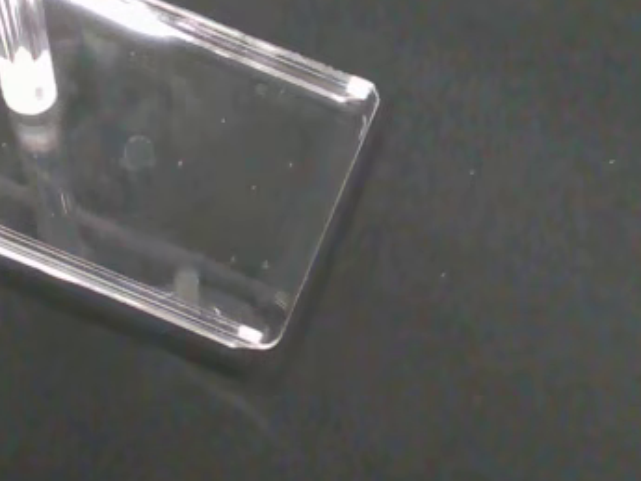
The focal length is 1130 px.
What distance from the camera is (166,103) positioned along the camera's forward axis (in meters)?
0.352

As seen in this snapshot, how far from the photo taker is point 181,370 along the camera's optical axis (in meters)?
0.321

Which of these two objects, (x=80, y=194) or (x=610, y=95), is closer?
(x=80, y=194)

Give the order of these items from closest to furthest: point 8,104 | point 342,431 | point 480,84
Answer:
1. point 342,431
2. point 8,104
3. point 480,84

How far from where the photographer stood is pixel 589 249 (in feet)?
1.161

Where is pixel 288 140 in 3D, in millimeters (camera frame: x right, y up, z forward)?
(-10, 31, 353)

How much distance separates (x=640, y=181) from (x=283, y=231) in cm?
11.7

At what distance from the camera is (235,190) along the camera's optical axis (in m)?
0.343

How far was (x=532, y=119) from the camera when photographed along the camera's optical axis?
0.370 metres

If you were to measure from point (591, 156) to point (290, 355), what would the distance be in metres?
0.120

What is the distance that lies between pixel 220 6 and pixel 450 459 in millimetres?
163

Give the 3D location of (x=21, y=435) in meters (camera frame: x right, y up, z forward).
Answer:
(-0.082, -0.053, 0.307)

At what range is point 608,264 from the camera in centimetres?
35.3

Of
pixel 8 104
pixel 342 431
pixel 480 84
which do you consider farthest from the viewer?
pixel 480 84

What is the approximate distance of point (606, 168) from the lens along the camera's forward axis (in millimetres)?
366

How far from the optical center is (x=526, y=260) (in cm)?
34.9

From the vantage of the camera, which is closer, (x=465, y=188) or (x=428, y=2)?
(x=465, y=188)

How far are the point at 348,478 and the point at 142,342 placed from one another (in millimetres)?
70

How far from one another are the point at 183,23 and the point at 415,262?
4.24 inches

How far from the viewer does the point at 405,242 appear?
0.346 metres

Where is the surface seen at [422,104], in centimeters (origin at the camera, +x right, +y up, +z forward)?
(3.3, 4.4, 36.6)

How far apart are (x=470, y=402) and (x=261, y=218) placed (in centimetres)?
8.2
